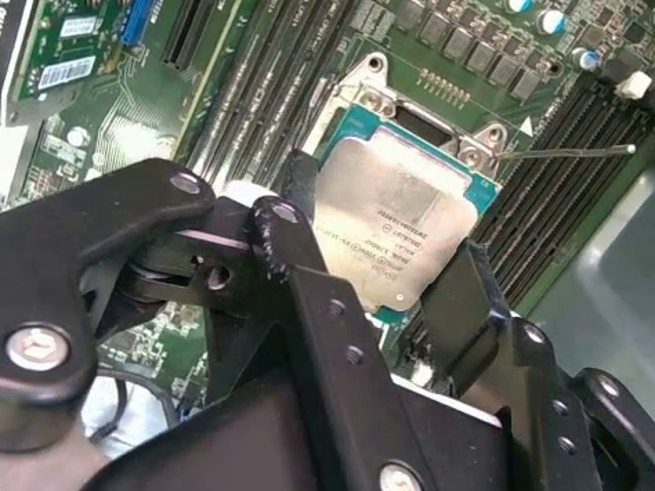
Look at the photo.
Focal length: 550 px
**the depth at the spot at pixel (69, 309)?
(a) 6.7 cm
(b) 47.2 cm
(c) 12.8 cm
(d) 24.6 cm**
a

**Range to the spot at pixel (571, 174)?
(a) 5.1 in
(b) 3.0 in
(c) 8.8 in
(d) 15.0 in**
c

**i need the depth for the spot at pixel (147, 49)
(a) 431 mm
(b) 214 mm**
b

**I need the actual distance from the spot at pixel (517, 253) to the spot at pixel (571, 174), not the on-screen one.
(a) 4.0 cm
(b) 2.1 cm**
a

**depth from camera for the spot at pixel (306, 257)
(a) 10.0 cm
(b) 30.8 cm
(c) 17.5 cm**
a

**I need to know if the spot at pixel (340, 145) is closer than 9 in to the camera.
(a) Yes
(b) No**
a

